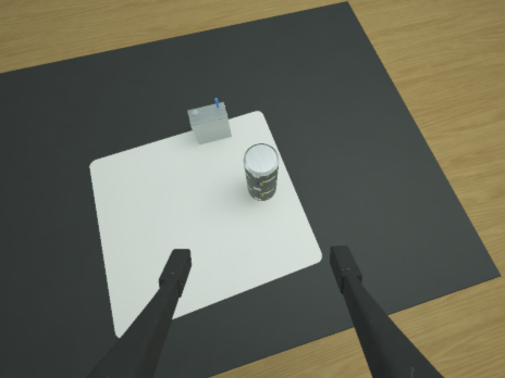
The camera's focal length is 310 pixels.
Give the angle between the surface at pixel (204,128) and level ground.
Approx. 89°.
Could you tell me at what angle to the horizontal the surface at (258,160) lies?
Approx. 0°.
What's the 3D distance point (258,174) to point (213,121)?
Approx. 16.2 centimeters.
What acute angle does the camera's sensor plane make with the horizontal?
Approx. 19°.
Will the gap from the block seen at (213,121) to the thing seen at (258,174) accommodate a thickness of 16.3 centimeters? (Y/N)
N.
